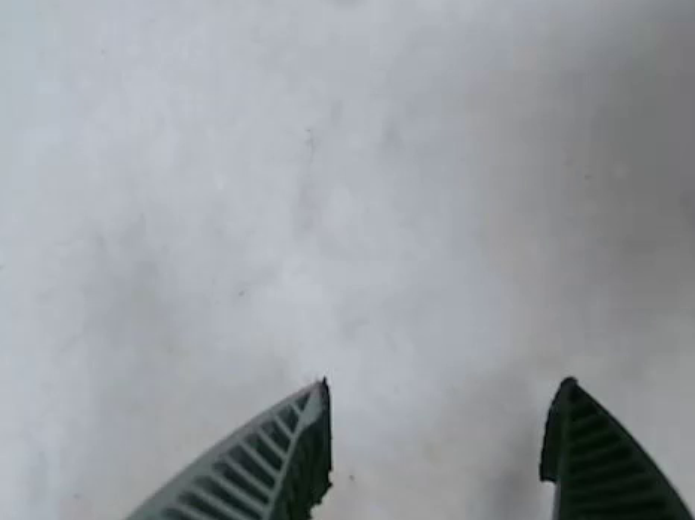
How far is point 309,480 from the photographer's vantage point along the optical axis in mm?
108

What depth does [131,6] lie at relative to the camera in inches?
8.11

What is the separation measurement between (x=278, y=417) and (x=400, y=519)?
1.91 inches

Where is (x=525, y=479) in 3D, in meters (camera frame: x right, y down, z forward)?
(0.036, 0.045, 0.136)

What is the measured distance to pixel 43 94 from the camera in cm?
21.3

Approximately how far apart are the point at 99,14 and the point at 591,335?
171mm

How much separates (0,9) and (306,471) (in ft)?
0.652

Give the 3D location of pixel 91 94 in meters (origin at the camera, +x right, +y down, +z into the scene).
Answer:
(-0.076, -0.049, 0.205)

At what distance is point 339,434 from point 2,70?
0.536 ft

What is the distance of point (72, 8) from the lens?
0.708ft

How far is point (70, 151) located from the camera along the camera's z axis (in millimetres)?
203

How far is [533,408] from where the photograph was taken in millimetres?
138

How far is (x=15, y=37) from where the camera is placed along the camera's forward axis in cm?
22.3

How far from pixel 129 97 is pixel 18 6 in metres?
0.061

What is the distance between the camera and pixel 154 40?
200 millimetres

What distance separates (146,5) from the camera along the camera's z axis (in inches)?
8.02

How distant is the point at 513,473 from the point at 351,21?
0.116 metres

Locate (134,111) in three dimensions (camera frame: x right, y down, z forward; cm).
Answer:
(-6.1, -4.3, 19.7)
